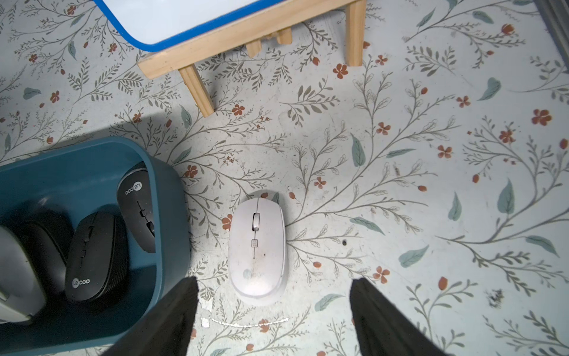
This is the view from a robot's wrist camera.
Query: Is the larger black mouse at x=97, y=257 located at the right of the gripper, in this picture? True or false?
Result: false
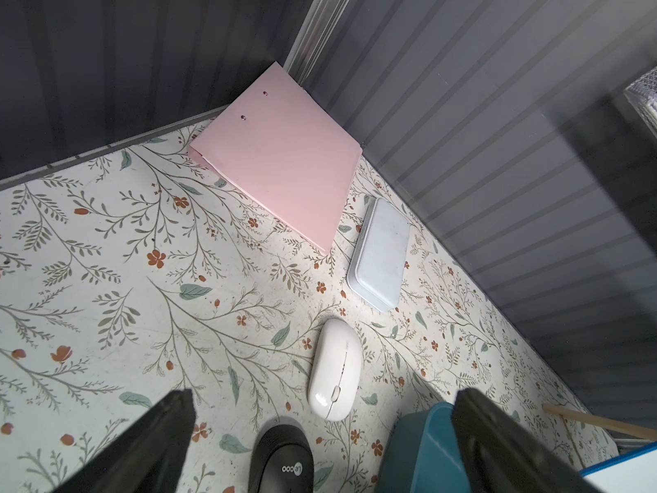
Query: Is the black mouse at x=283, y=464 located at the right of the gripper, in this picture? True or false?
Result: false
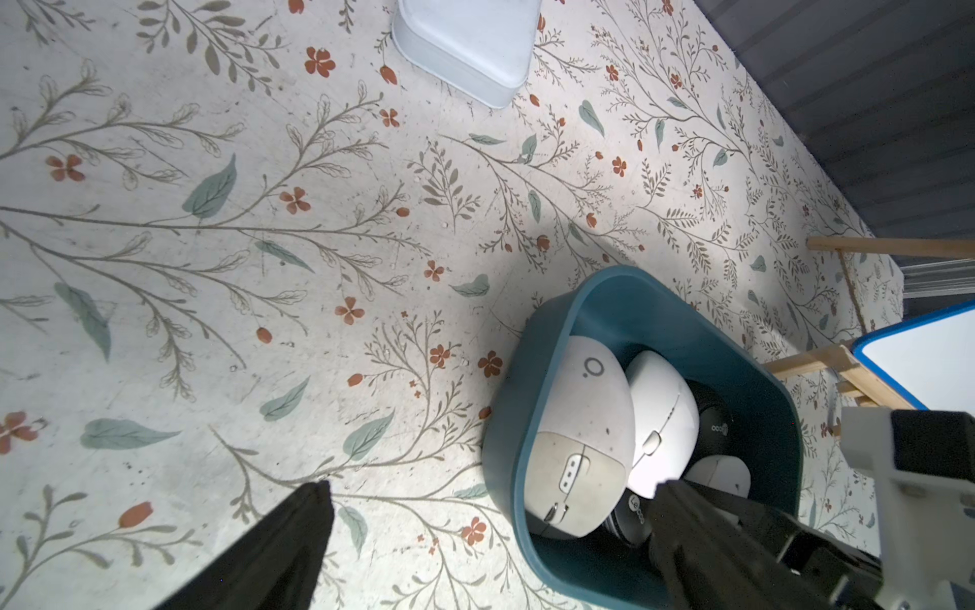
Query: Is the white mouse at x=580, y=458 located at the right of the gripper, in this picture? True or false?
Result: true
